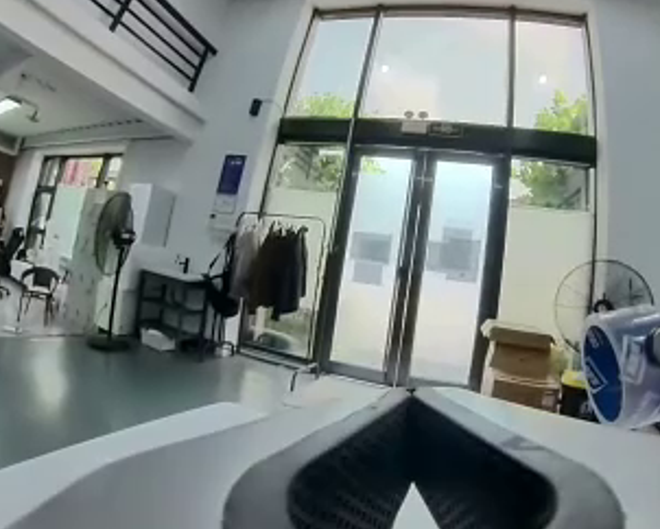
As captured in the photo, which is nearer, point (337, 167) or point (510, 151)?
point (510, 151)

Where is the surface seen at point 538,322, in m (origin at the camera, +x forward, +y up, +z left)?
(2.706, -0.594, -1.933)

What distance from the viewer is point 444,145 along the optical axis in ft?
10.161

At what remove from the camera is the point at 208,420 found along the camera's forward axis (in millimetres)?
649

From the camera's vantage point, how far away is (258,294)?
310.9 centimetres

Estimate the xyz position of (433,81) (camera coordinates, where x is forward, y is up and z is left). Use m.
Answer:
(3.255, 2.071, -1.105)

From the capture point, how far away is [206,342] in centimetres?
359.5

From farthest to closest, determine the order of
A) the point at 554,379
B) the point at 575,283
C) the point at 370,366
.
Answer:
the point at 370,366 → the point at 575,283 → the point at 554,379

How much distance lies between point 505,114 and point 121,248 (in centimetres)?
413.1

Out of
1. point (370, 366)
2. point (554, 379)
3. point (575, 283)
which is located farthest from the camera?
point (370, 366)

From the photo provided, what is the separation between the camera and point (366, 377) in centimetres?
327.2

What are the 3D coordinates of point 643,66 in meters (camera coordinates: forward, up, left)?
(2.134, 2.115, -3.253)

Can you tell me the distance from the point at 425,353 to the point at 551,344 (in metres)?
1.204

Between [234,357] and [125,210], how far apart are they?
2.124 metres

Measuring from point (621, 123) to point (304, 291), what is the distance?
3624 millimetres

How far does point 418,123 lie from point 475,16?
5.729 ft

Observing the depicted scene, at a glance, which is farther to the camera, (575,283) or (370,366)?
(370,366)

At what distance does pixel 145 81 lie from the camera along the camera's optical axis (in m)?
3.107

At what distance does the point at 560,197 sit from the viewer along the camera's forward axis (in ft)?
8.844

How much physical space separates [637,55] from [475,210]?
8.676 feet

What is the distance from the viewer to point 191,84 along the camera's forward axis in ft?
12.992

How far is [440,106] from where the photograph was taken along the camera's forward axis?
3.205 metres

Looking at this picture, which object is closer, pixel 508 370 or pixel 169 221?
pixel 508 370
